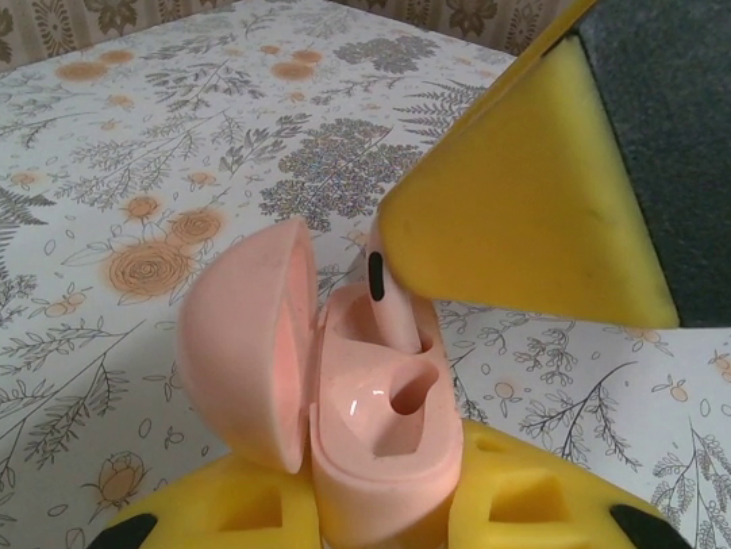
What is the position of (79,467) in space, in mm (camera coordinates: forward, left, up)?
(204, 110, -74)

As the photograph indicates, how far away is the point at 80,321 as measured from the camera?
0.835ft

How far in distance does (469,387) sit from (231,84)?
1.138 feet

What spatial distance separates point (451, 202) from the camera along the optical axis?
0.070 metres

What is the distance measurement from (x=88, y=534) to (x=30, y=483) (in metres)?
0.032

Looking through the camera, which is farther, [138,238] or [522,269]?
[138,238]

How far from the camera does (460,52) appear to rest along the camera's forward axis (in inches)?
22.59

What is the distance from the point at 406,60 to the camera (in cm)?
54.1

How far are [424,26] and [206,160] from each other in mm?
449

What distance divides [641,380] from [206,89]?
39.1cm

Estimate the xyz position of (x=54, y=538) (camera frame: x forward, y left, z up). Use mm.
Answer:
(185, 108, -92)

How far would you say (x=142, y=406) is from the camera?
8.88 inches

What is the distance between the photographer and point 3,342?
0.241m

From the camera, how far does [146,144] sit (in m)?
0.375

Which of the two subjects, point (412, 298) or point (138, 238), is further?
point (138, 238)

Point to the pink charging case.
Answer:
(381,455)

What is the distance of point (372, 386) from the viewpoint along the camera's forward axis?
0.259 ft

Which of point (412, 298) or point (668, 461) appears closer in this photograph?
point (412, 298)
